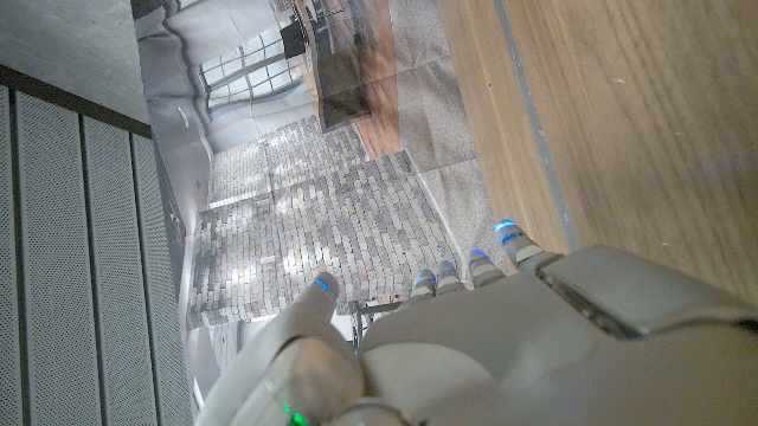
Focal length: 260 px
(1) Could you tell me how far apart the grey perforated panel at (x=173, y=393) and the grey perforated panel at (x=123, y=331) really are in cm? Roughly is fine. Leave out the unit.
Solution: 37
